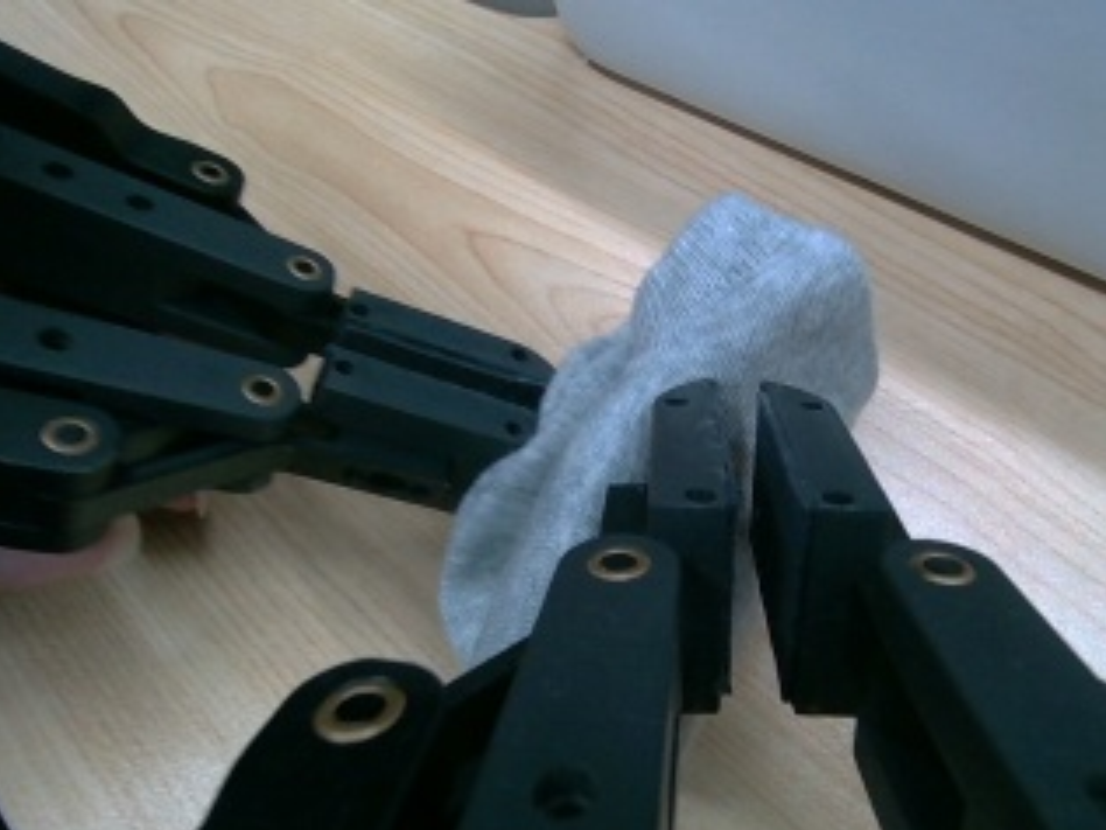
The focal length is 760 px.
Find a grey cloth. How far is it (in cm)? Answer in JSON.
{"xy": [750, 313], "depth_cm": 9.3}
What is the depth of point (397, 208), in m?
0.201
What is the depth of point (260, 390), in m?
0.104
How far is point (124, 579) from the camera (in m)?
0.148
